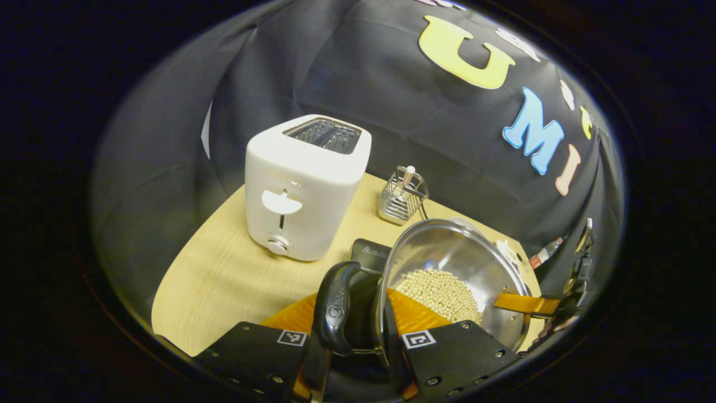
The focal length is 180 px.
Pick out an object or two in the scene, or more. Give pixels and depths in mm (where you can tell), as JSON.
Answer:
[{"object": "black side handle", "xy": [335, 308], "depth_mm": 84}, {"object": "white toaster", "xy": [305, 184], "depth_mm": 157}, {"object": "wire basket", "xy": [401, 196]}, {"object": "pot", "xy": [453, 268], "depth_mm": 251}]

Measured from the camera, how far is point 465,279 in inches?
9.65

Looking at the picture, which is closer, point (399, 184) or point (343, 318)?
point (343, 318)

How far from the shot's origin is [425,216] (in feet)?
1.598

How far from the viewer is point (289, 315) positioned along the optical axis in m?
0.087

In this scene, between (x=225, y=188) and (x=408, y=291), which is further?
(x=225, y=188)

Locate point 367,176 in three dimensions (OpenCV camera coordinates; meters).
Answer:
(0.034, -0.101, 0.566)

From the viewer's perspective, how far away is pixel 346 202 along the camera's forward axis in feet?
0.610

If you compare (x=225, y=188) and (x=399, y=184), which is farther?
(x=225, y=188)

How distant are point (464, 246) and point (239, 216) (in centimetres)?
38.5

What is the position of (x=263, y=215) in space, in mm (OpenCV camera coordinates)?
(-107, 15, 185)

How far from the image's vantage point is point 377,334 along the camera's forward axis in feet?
0.257

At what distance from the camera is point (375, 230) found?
371 mm

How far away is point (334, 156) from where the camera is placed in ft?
0.566

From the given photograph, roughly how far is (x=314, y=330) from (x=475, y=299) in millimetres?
291

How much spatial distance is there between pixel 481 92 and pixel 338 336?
687 mm

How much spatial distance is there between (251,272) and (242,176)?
54.1 centimetres

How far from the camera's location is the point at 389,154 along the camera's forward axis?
0.546 metres
